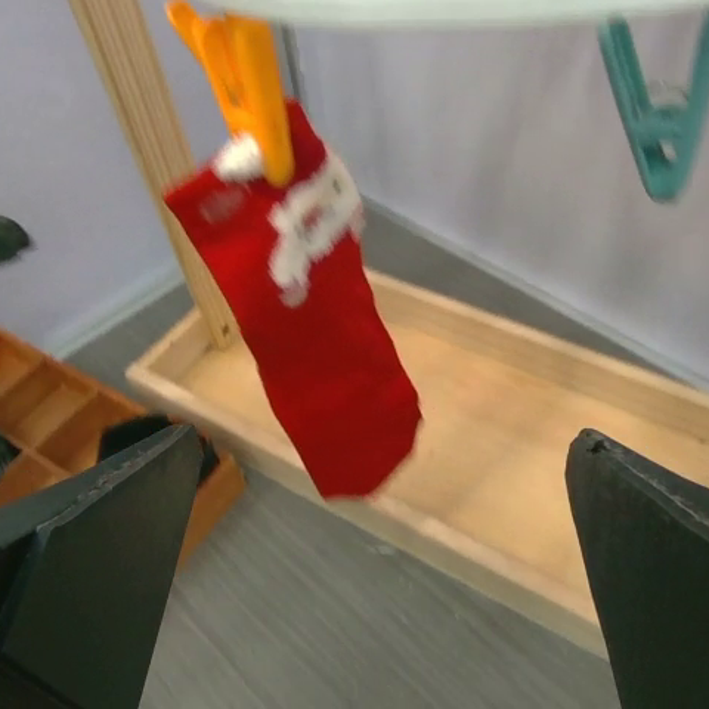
the red sock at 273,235 horizontal side vs hand: left
forward gap from fingertips along the gripper's pointing direction to the orange clip at 229,40: 13.2 cm
fingertip plane to the red sock: 12.0 cm
left or right from the gripper to the orange clip at 229,40: left
